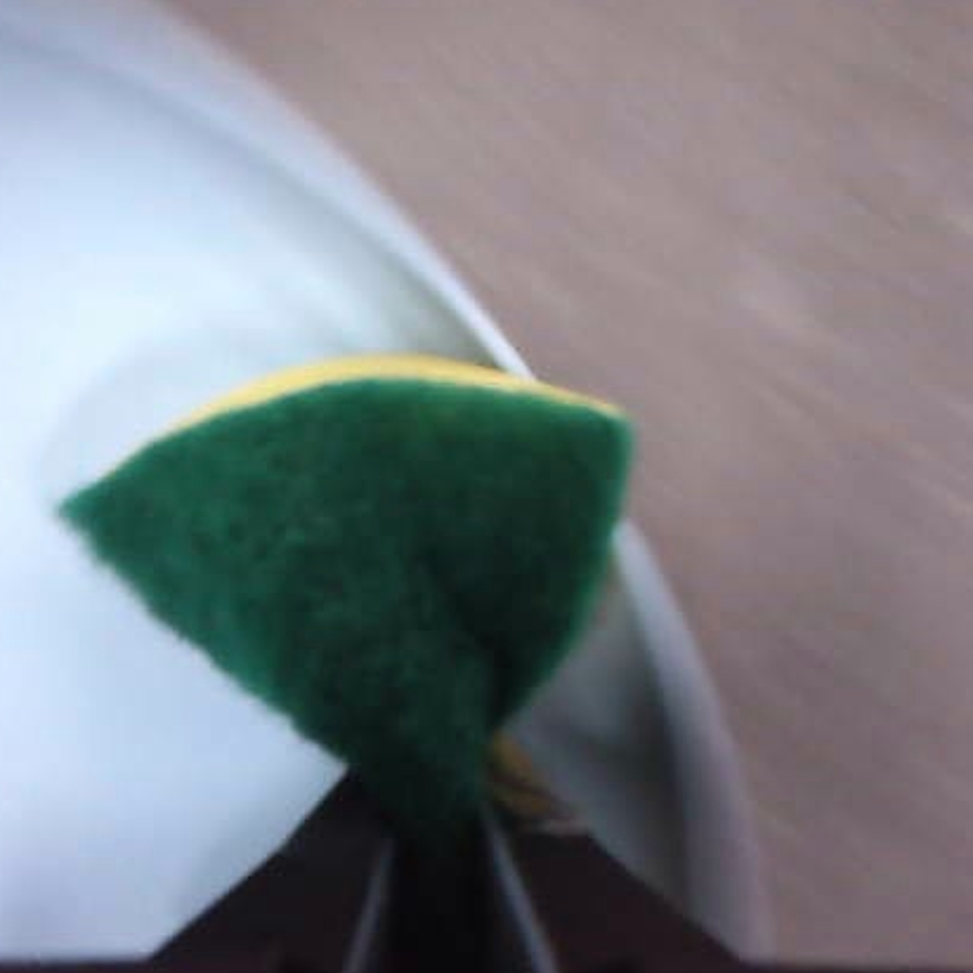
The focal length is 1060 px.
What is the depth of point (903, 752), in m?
0.294
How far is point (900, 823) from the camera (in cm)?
28.6
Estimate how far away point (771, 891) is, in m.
0.277
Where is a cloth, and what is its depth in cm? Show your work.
Pixel: (371, 567)
Opposite edges: (245, 688), (502, 376)
Span in pixels = √((502 - 245)² + (688 - 376)²) = 404 px
True span ≈ 4.3 cm
Depth = focal length · true span / span in pixels = 1060 · 4.3 / 404 = 11.3 cm
